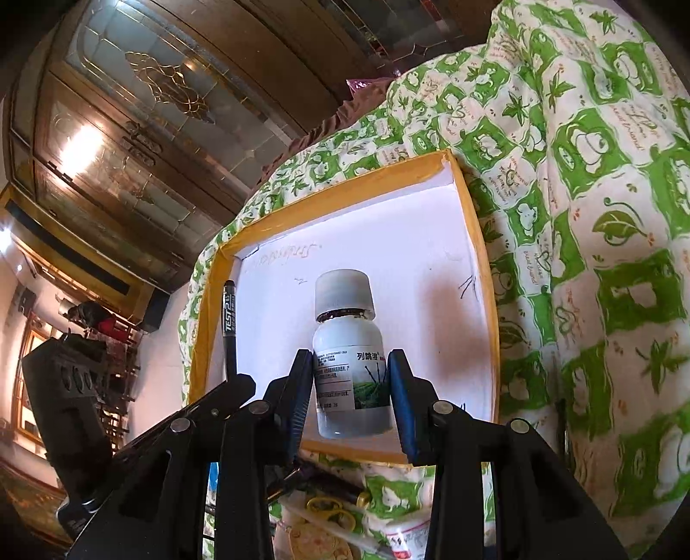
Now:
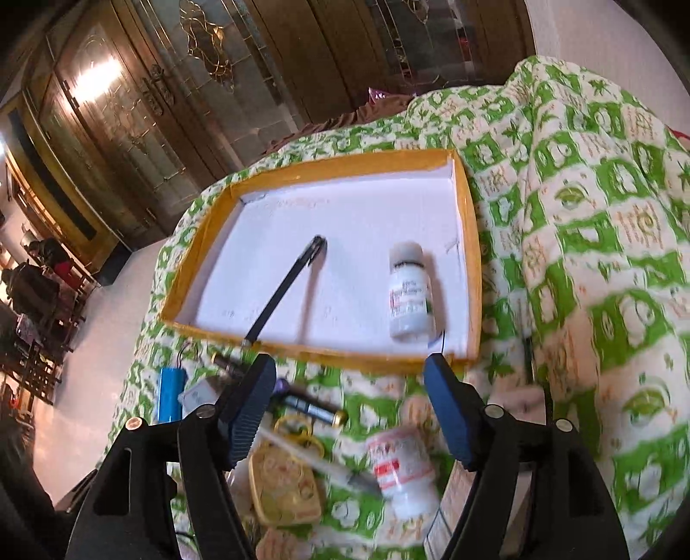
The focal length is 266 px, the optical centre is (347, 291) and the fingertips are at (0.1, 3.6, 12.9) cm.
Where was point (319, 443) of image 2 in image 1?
[350, 514]
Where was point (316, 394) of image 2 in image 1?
[340, 474]
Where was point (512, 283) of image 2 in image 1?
[544, 333]
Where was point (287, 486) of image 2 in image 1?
[323, 555]
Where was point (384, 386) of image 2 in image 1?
[402, 469]
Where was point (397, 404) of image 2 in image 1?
[417, 487]
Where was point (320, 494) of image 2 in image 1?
[355, 557]
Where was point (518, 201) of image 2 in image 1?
[542, 209]
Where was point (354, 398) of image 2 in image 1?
[375, 480]
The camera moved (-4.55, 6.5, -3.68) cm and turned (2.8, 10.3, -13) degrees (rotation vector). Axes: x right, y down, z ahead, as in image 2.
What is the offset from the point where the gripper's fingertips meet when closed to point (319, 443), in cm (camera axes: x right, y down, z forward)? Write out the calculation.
Match in image 1: (350, 514)
Lens distortion: too large to triangulate
Estimated depth ≈ 17.8 cm
Right of the camera ≈ -2.1 cm
Down from the camera ≈ 11.6 cm
Offset = (right, down, depth) - fingertips = (-2.1, 11.6, 17.8) - (0.1, 3.6, 12.9) = (-2.2, 8.0, 4.9) cm
Between the fingers? no
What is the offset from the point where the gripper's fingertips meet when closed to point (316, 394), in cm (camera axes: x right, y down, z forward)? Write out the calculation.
Match in image 1: (340, 474)
Lens distortion: too large to triangulate
Estimated depth ≈ 20.0 cm
Right of the camera ≈ -2.4 cm
Down from the camera ≈ 8.2 cm
Offset = (right, down, depth) - fingertips = (-2.4, 8.2, 20.0) - (0.1, 3.6, 12.9) = (-2.5, 4.6, 7.1) cm
Between the fingers? no
